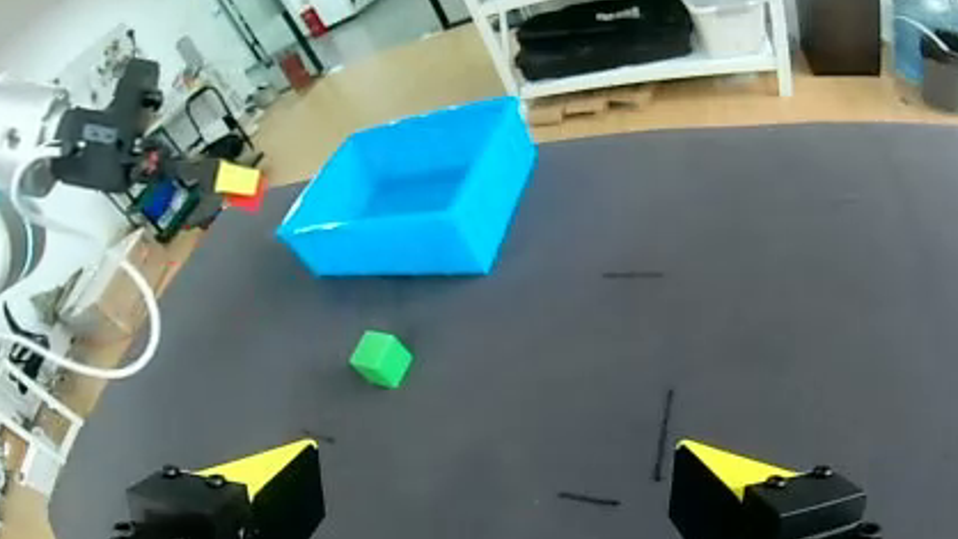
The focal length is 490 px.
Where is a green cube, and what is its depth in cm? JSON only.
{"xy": [383, 361], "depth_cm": 35.0}
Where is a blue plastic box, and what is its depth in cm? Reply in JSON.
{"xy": [418, 193], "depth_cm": 53.0}
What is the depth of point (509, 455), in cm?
29.1
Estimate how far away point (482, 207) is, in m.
0.387
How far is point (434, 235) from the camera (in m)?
0.375
